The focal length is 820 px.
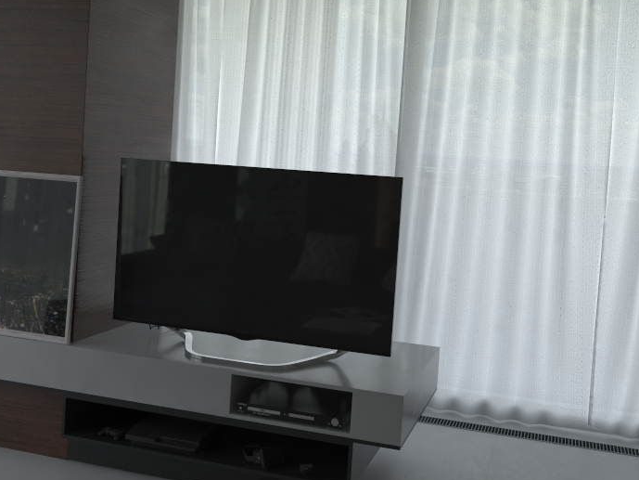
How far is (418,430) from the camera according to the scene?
4.21 meters

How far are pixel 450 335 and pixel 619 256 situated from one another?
971 millimetres

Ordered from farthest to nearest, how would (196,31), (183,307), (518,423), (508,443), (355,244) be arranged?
(196,31) → (518,423) → (508,443) → (183,307) → (355,244)

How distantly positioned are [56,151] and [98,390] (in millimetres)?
1006

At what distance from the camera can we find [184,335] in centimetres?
363

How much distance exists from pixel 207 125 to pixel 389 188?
199cm

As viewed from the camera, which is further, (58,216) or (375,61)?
(375,61)

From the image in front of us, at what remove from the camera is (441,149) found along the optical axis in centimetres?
446

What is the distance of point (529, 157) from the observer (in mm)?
4304

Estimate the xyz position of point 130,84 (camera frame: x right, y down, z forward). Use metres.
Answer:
(-0.86, -0.71, 3.69)

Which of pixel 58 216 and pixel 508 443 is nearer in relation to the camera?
pixel 58 216

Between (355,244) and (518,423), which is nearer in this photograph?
(355,244)

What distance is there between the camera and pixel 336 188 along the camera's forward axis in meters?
3.24

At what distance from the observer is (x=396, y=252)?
10.5 feet

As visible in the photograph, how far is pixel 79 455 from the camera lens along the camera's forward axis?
3500 millimetres

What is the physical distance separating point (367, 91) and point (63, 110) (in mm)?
1770

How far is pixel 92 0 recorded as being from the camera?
334 centimetres

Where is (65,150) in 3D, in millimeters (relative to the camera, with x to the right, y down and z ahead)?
(-1064, -373, 3410)

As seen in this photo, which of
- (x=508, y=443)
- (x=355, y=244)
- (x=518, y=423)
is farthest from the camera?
(x=518, y=423)

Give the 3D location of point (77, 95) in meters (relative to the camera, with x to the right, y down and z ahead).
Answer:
(-1.01, -0.60, 3.37)

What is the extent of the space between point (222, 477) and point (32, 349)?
3.15 ft

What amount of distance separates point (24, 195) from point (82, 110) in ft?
1.48

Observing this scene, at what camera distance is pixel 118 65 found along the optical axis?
3.58m
